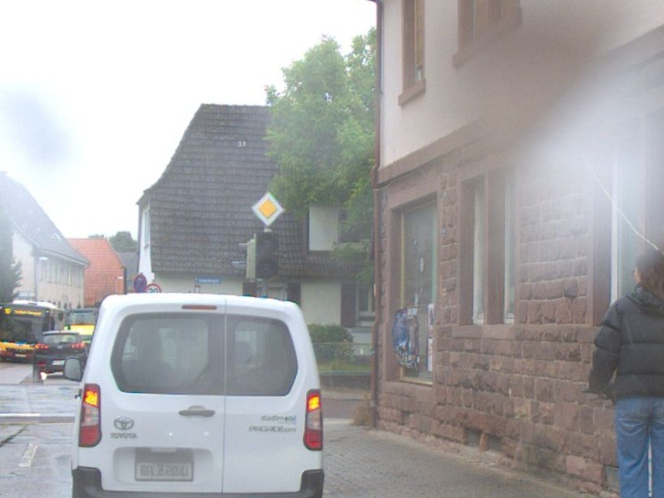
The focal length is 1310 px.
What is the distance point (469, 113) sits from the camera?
15548mm

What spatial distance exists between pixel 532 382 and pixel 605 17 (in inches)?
140

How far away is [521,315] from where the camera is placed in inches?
536

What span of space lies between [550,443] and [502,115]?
3509mm

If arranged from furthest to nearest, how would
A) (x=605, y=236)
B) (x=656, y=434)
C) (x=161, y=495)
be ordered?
1. (x=605, y=236)
2. (x=161, y=495)
3. (x=656, y=434)

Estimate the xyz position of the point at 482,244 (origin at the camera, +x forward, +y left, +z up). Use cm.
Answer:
(1572, -180, 5)

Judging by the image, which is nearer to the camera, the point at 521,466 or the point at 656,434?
the point at 656,434

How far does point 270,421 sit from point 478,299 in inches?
279

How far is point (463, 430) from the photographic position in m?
15.4

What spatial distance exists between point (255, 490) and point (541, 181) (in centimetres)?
546

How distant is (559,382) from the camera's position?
40.2 feet

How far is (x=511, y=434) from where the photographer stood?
1369 centimetres

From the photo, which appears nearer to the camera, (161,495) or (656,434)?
(656,434)

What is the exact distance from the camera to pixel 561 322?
1247 centimetres

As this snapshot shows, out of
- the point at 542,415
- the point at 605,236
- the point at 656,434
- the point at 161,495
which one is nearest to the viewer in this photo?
the point at 656,434

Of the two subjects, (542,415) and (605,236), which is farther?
(542,415)

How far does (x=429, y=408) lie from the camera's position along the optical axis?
663 inches

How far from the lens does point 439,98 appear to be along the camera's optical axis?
55.3 ft

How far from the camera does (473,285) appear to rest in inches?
617

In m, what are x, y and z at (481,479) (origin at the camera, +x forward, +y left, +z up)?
(12.83, -1.47, -2.17)

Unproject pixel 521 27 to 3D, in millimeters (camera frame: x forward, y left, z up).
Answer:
(13811, -1977, 2202)

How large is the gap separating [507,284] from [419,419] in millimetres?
3479

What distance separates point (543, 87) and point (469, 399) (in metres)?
3.90
